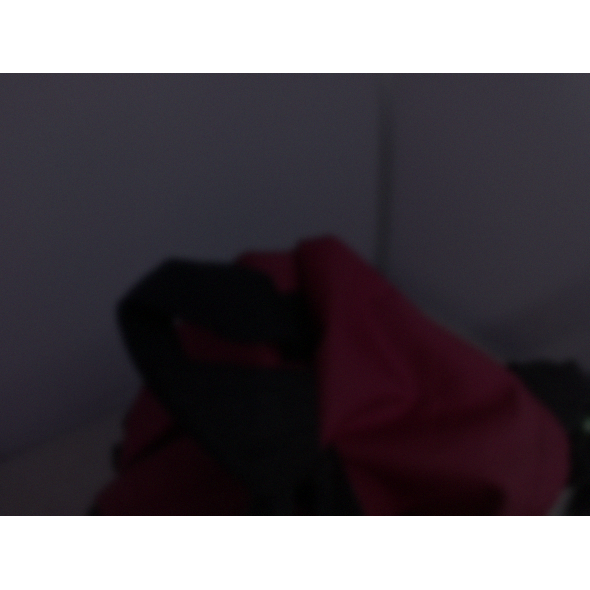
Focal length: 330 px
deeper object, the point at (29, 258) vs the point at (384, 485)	point at (29, 258)
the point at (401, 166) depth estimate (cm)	77
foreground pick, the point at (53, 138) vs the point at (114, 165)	point at (53, 138)
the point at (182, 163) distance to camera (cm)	51
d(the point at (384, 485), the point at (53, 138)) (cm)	56
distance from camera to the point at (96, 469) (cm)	47
